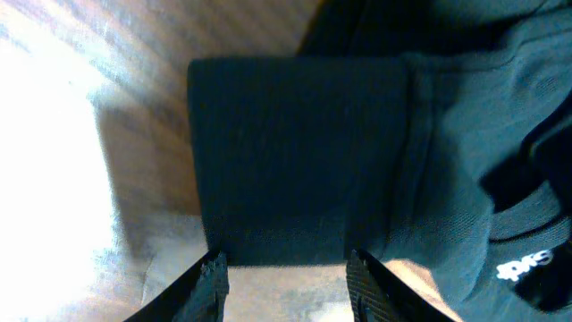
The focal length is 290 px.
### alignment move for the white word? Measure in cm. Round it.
right 10 cm / down 3 cm

